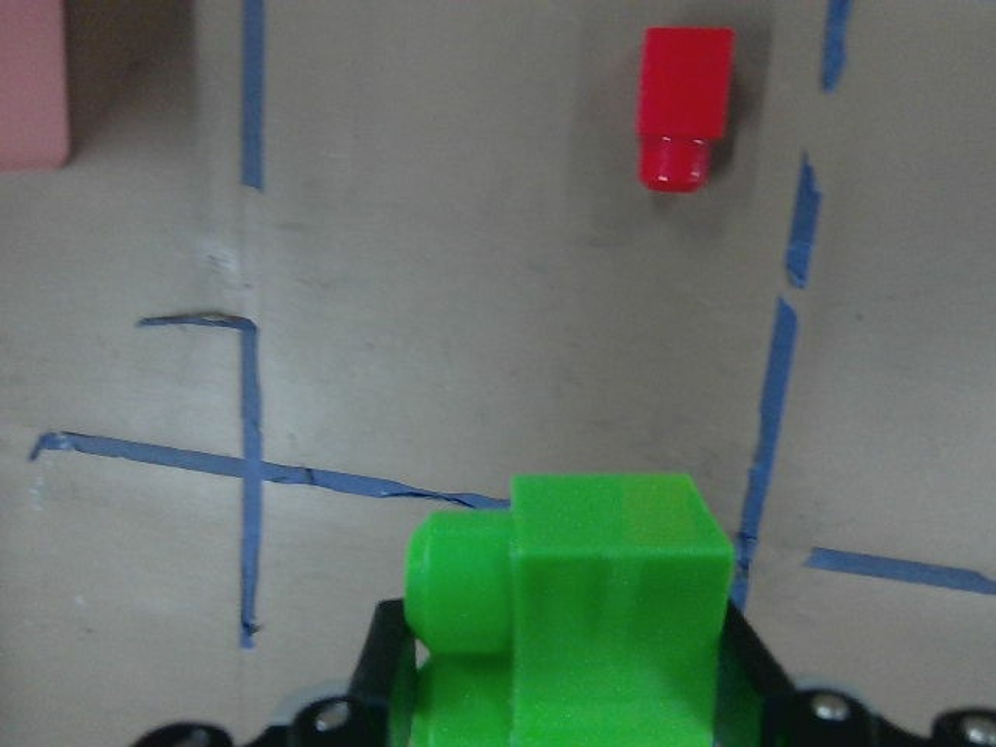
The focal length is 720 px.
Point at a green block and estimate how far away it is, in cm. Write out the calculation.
Location: (565, 613)
Endpoints: (406, 610), (724, 610)
Size in the image = 724 - 406 = 318 px
True size: about 5.8 cm
Depth = focal length * true size / size in the image = 720 * 5.8 / 318 = 13.1 cm
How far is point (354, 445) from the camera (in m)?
0.349
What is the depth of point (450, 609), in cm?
13.2
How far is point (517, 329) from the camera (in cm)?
32.5
